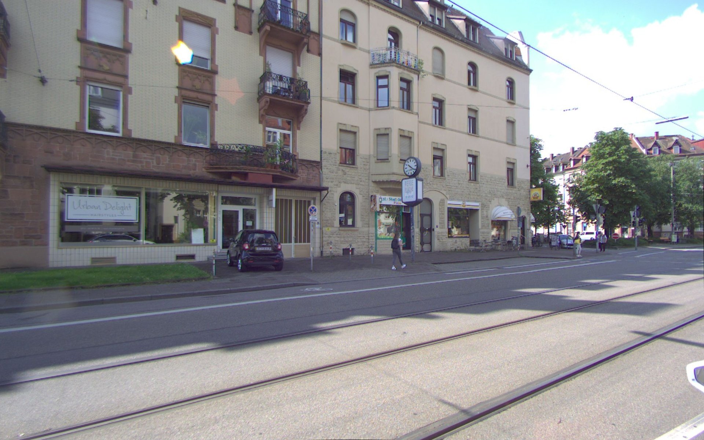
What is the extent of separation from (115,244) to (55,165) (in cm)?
342

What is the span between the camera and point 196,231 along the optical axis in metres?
16.6

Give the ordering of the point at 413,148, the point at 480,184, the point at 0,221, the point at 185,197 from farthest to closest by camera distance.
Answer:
the point at 480,184
the point at 413,148
the point at 185,197
the point at 0,221

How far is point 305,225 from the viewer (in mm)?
19835

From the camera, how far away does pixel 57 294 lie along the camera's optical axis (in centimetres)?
843

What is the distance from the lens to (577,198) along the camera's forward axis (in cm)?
4624

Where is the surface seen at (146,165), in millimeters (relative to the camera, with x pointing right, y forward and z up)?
(-8805, 15239, 2329)

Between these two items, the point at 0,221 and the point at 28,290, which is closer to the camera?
the point at 28,290

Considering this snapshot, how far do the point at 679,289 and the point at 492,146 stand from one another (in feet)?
71.4

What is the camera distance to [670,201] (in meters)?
53.9

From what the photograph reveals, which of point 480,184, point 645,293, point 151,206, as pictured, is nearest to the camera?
point 645,293

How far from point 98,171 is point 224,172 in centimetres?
491

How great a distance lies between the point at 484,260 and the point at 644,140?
77.8 meters

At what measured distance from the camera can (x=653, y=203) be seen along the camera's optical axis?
144 feet

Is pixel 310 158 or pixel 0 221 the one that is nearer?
pixel 0 221

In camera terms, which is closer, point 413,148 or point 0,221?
point 0,221

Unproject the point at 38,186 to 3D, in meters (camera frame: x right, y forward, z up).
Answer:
(-11.66, 13.30, 1.28)

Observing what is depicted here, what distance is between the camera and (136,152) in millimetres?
15054

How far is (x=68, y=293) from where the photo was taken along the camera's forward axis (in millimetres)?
8565

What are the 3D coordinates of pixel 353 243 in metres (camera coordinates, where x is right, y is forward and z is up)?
(-0.07, 21.19, -1.18)

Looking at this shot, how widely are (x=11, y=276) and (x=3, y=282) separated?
92 centimetres

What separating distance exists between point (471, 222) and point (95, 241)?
23.9m

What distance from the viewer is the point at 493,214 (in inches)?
1122
